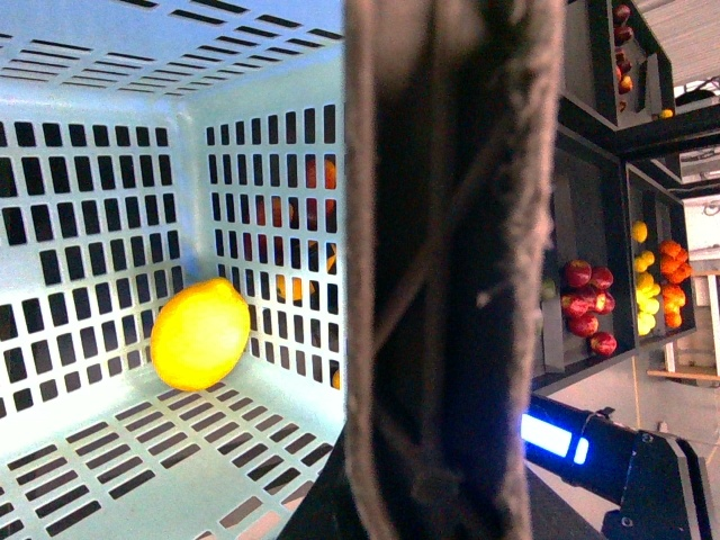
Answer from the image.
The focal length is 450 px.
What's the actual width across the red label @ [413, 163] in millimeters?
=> no red label visible
